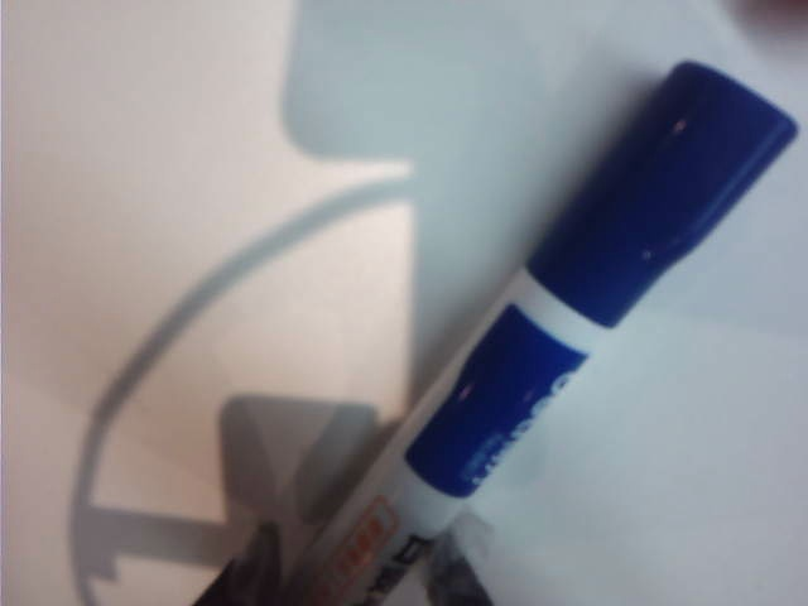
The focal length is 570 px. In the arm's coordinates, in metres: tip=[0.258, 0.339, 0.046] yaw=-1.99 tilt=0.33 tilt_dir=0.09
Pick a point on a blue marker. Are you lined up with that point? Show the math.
Blue marker: pixel (705, 135)
Going straight down, the gripper lands at: (357, 524)
Error right in the image ≈ 0.043 m
Error up in the image ≈ 0.062 m
Image right, in the arm's axes = (cos(yaw), sin(yaw)) = (cos(-1.99), sin(-1.99)) = (-0.407, -0.913)
Image up, in the arm's axes = (-sin(yaw), cos(yaw)) = (0.913, -0.407)
Move = error right * image right + error up * image up = 0.043 * (-0.407, -0.913) + 0.062 * (0.913, -0.407) = (0.039, -0.064) m
Target = tip + move = (0.258, 0.339) + (0.039, -0.064) = (0.297, 0.275) m
Length of the move = sqrt(0.039^2 + (-0.064)^2) = 0.075 m
Lined up (within 0.02 m)? 0.075 >= 0.02, so no
